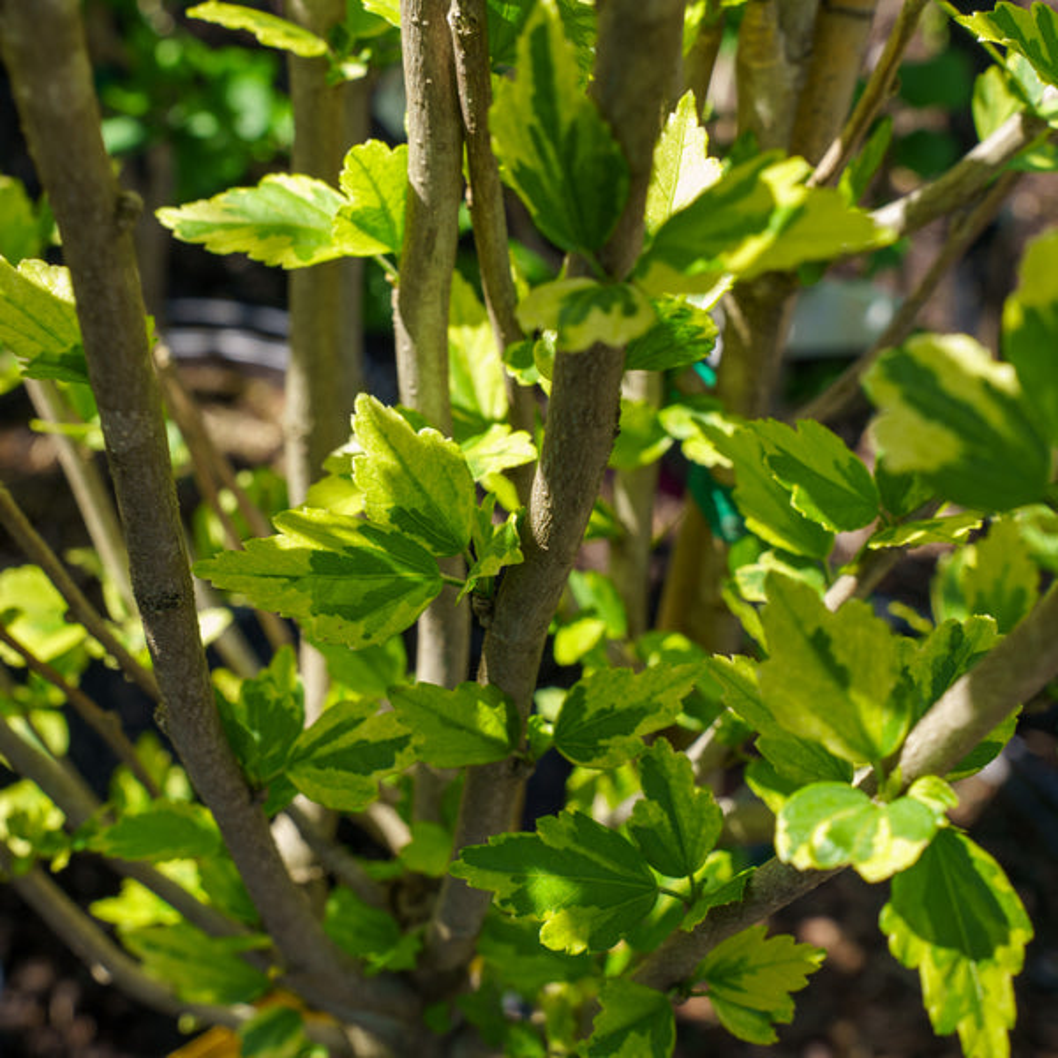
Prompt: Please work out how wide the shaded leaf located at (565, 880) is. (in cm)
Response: Probably around 2.8 cm.

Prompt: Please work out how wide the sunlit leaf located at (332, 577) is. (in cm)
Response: Probably around 2.4 cm.

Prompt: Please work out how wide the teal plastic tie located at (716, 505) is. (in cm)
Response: Probably around 1.0 cm.

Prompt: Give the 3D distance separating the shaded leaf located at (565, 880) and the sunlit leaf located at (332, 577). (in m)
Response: About 0.078 m, straight-line.

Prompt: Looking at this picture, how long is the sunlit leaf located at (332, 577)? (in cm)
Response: Somewhere around 4.8 cm.

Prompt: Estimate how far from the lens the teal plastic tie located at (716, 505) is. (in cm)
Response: Around 44.7 cm.

